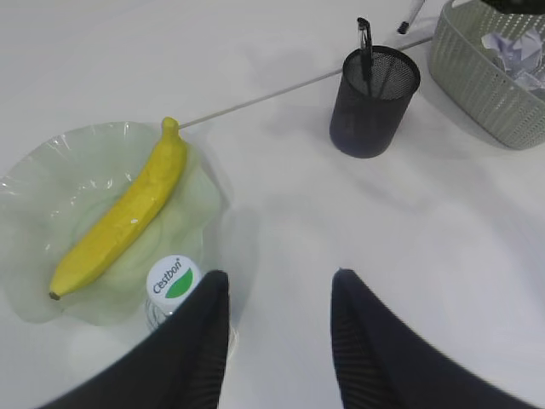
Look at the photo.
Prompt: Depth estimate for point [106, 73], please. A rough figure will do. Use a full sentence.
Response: The camera sees point [106, 73] at a depth of 0.55 m.

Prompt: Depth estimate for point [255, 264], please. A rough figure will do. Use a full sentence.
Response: The camera sees point [255, 264] at a depth of 0.43 m.

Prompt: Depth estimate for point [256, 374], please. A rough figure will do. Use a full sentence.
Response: The camera sees point [256, 374] at a depth of 0.38 m.

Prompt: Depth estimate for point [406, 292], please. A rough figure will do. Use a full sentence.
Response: The camera sees point [406, 292] at a depth of 0.43 m.

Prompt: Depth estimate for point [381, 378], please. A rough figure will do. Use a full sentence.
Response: The camera sees point [381, 378] at a depth of 0.07 m.

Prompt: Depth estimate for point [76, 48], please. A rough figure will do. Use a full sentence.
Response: The camera sees point [76, 48] at a depth of 0.57 m.

